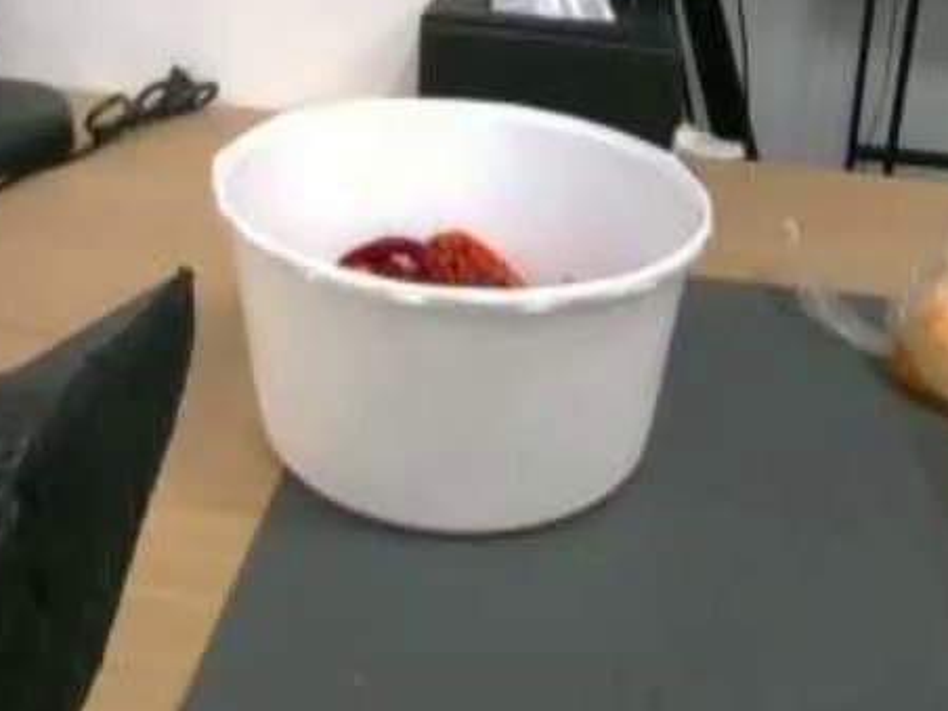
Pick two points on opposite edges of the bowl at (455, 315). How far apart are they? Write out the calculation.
Physical size ≈ 18.4 cm
Edges: (244, 315), (678, 315)
Size in the image = 678 - 244 = 434 px
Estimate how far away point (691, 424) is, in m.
0.512
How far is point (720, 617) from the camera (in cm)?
39.9
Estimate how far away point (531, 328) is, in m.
0.386
